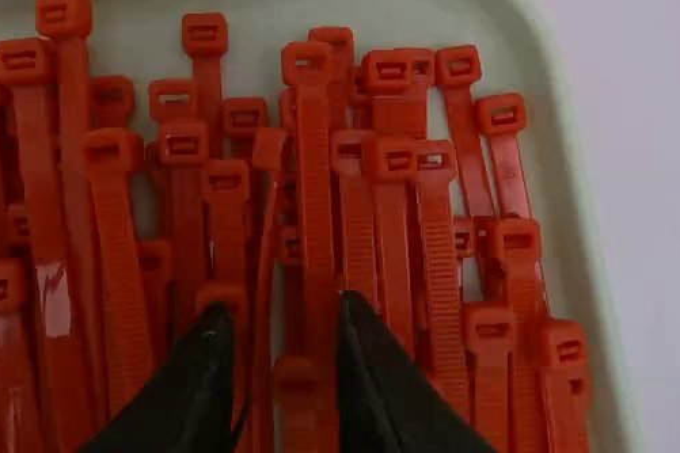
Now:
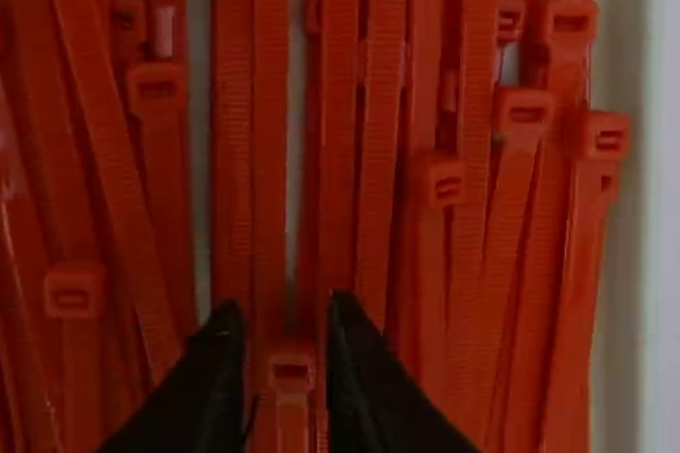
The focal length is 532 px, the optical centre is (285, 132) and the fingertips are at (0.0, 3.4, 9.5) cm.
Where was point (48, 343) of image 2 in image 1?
out of view
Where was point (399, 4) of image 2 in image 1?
[368, 241]
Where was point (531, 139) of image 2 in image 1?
[500, 353]
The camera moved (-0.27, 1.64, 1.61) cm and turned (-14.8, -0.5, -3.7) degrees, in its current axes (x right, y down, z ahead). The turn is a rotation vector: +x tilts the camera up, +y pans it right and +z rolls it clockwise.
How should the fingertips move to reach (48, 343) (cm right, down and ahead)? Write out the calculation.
In image 1: out of view, so can't triangulate
Depth ≈ 9.1 cm
Right of the camera = (x - centre x) · depth / focal length = (48 - 285) · 9.1 / 532 = -4.1 cm
Down from the camera = (y - centre y) · depth / focal length = (343 - 132) · 9.1 / 532 = 3.6 cm
Offset = (right, down, depth) - fingertips = (-4.1, 3.6, 9.1) - (0.0, 3.4, 9.5) = (-4.1, 0.2, -0.4) cm
Between the fingers? maybe
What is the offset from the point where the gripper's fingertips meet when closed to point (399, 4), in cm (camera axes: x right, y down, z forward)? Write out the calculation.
In image 1: (368, 241)
Lens distortion: small
Corrected for the turn = (368, 241) rotated by (14.8, 0.5, 3.7) degrees = (368, 107)
Parallax in y = 107 - 4 = 103 px
Pixels from centre = 107 - 132 = -25 px
Depth = (focal length · move down - pixels from centre · move ahead) / parallax = (532 · 1.64 - (-25) · 1.61) / 103 = (872.48 - (-40.25)) / 103 = 912.73 / 103 = 8.9 cm
Right of the camera = (x - centre x) · depth / focal length = (399 - 285) · 8.9 / 532 = 1.9 cm
Down from the camera = (y - centre y) · depth / focal length = (4 - 132) · 8.9 / 532 = -2.1 cm
Offset = (right, down, depth) - fingertips = (1.9, -2.1, 8.9) - (0.0, 3.4, 9.5) = (1.9, -5.5, -0.6) cm
Between the fingers? no
